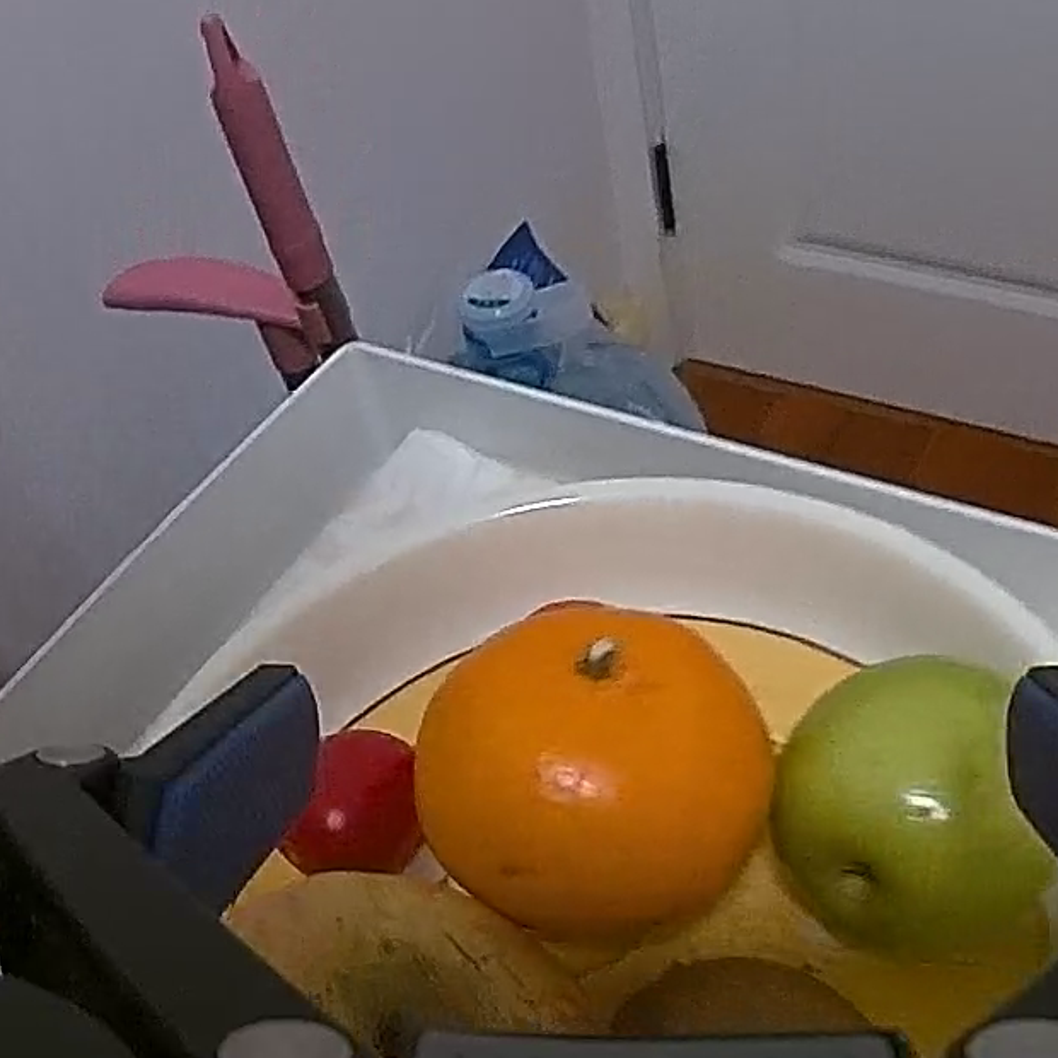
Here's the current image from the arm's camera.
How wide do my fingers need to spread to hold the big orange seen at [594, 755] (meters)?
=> 0.059 m
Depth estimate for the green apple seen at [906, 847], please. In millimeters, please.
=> 198 mm
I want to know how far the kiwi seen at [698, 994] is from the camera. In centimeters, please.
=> 18.8 cm
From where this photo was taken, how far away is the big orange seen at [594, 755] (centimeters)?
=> 19.3 cm
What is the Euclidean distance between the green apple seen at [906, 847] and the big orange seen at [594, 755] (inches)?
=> 2.1 in
